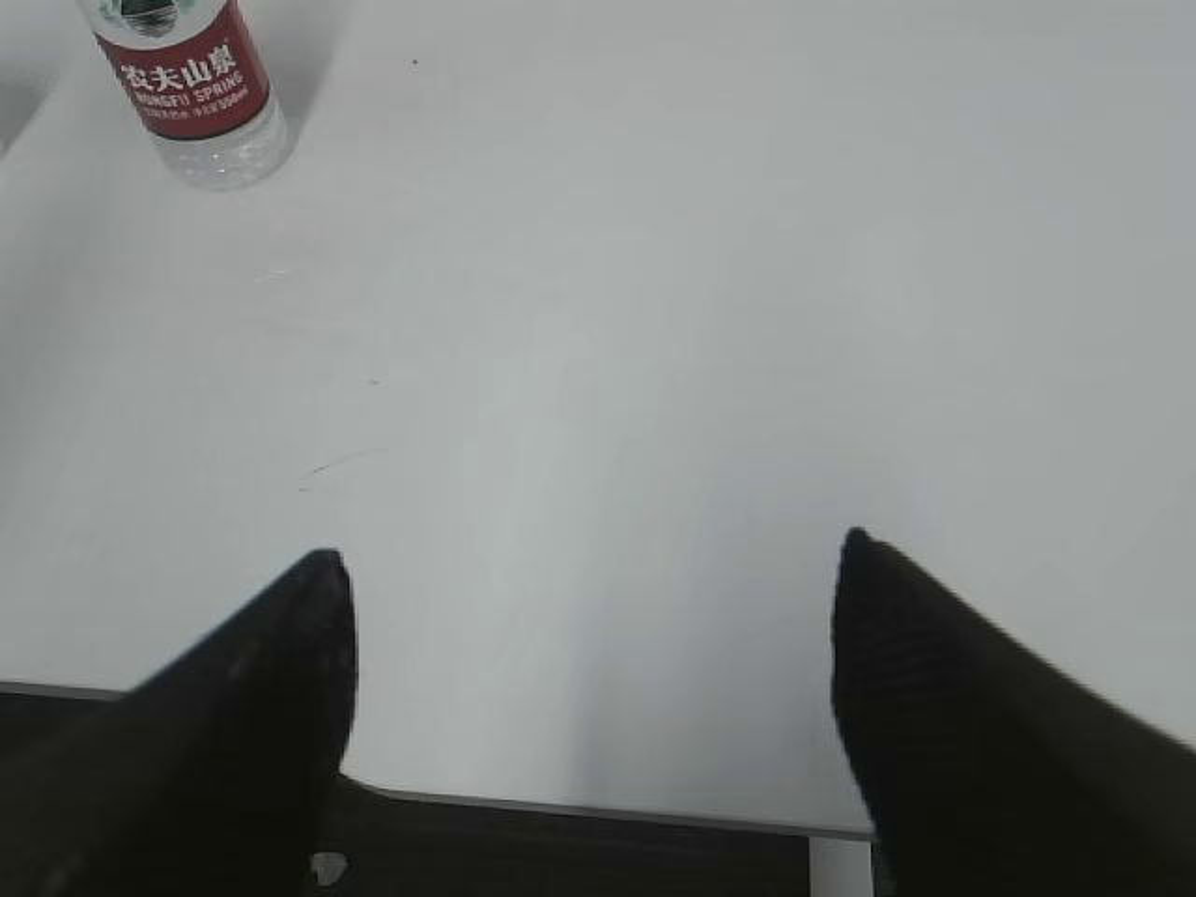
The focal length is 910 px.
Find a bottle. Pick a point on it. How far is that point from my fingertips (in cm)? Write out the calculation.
Where the fingertips would meet: pixel (593, 607), depth ≈ 12.1 cm
Bottle: pixel (193, 90), depth ≈ 41.7 cm
Ahead = object depth − fingertip depth = 41.7 − 12.1 = 29.6 cm
Right of the fingertips ≈ -18.3 cm
Down from the fingertips ≈ -17.2 cm
Distance = √(ahead² + right² + down²) = √(29.6² + (-18.3)² + (-17.2)²) = 38.8 cm
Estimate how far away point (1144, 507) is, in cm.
35.9
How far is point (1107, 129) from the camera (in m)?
0.473
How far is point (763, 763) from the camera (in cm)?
31.2
